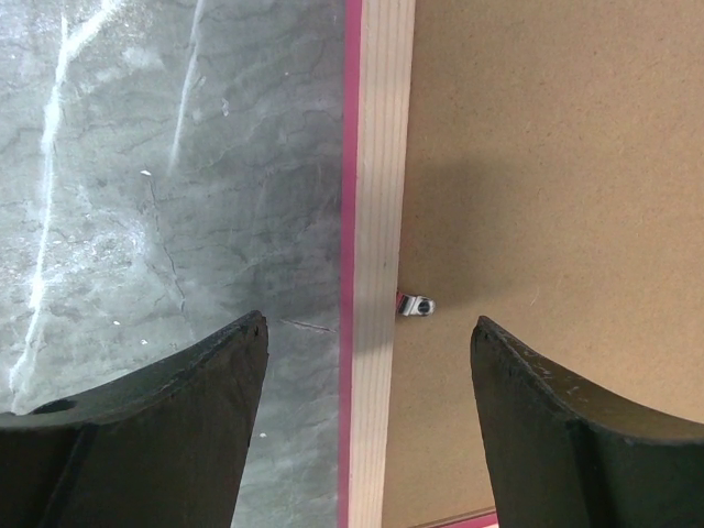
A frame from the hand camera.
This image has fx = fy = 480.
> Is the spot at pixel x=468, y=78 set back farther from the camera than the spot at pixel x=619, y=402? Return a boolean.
True
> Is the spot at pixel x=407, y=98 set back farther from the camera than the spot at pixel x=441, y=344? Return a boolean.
False
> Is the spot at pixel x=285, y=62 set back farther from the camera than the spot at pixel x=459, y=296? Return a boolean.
False
